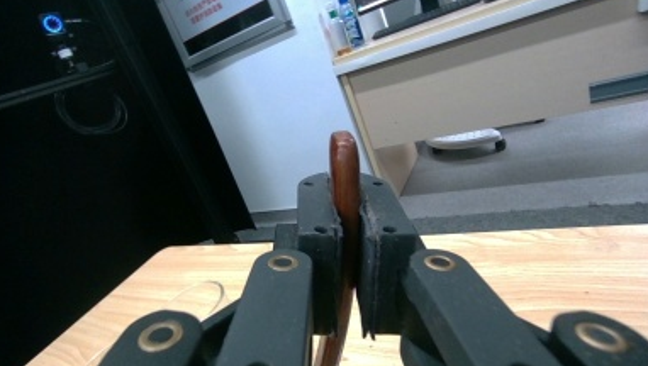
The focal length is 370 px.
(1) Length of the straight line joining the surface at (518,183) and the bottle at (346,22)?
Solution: distance from the surface at (518,183) to the bottle at (346,22) is roughly 3.2 feet
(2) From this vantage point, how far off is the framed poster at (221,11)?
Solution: In camera coordinates, the framed poster at (221,11) has a depth of 5.2 feet.
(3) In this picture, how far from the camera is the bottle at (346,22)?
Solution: Judging by eye, the bottle at (346,22) is 5.1 feet from the camera.
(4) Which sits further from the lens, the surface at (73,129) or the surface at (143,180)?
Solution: In terms of distance to the camera, between the surface at (143,180) and the surface at (73,129) the larger belongs to the surface at (143,180).
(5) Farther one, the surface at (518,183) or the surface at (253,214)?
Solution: Of the surface at (518,183) and the surface at (253,214), the camera is farther from the surface at (253,214).
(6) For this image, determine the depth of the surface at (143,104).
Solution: The range from the camera to the surface at (143,104) is 5.0 feet.
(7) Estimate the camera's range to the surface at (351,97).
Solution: The camera sees the surface at (351,97) at a depth of 5.0 feet.
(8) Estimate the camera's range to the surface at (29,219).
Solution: The range from the camera to the surface at (29,219) is 4.0 feet.
